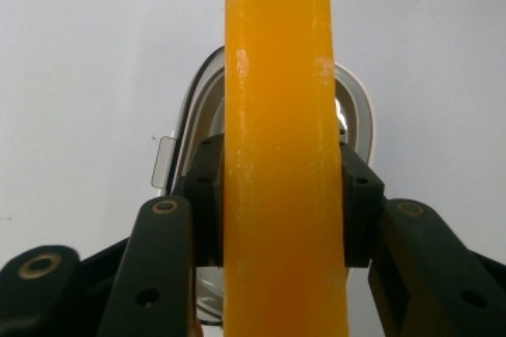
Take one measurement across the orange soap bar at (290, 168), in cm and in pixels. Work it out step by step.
Real size: about 3.2 cm
Endpoints: (225, 168), (340, 168)
Size in the image = 340 - 225 = 115 px
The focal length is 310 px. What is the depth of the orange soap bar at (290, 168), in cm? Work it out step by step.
Depth = focal length * real size / size in the image = 310 * 3.2 / 115 = 8.6 cm
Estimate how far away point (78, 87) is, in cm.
19.2
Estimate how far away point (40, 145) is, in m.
0.188
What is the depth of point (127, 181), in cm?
18.4
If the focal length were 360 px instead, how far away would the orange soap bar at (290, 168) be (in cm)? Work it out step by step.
Depth = focal length * real size / size in the image = 360 * 3.2 / 115 = 10.0 cm
